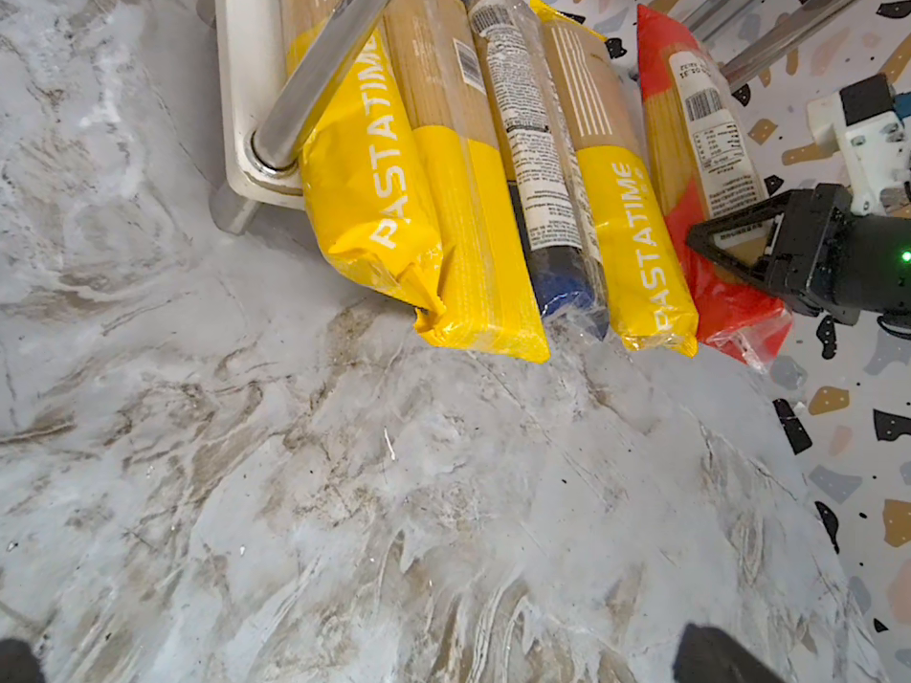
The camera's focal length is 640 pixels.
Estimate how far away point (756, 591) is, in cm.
52.2
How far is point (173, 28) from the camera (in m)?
0.435
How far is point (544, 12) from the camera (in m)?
0.546
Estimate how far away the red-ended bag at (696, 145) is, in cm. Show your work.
True size ≈ 28.7 cm
Edges: (658, 13), (762, 370)
Apparent size = √((762 - 658)² + (370 - 13)²) = 372 px
Distance from the camera = focal length × true size / apparent size = 640 × 28.7 / 372 = 49.4 cm
